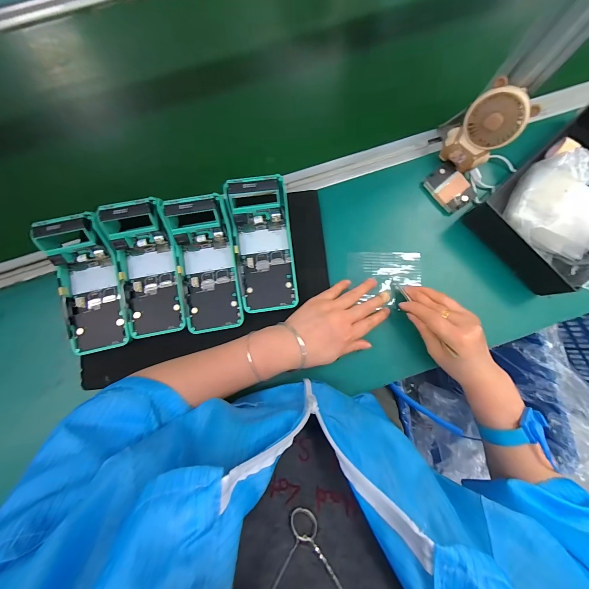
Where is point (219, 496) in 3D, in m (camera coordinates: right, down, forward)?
(-0.044, 0.118, 0.166)

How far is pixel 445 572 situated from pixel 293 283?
0.976 feet

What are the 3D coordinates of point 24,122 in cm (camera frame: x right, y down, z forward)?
(-61.8, -39.4, 64.9)

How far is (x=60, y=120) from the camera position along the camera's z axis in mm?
777

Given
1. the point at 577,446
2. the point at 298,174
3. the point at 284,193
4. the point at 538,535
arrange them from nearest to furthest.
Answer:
the point at 538,535, the point at 284,193, the point at 298,174, the point at 577,446

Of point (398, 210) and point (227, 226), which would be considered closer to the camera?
point (227, 226)

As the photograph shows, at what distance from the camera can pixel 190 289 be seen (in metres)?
0.39

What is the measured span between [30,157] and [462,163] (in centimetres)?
86.8

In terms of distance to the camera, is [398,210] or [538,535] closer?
[538,535]

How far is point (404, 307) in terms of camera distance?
14.79 inches

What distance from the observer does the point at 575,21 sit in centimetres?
28.8

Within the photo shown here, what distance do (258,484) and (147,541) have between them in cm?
7.1

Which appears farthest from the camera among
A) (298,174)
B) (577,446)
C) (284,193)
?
(577,446)

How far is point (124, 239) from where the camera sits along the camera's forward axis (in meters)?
0.37

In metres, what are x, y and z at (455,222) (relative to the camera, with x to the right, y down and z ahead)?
(0.243, -0.109, 0.429)

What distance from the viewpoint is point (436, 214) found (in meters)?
0.43

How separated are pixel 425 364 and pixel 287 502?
25.9 centimetres

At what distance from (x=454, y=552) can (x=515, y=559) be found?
84 mm

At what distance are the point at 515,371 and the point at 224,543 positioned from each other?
24.56 inches

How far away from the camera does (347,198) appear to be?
43.4 centimetres

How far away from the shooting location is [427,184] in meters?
0.43

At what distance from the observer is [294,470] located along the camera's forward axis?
233mm

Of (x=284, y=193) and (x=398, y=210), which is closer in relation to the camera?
(x=284, y=193)
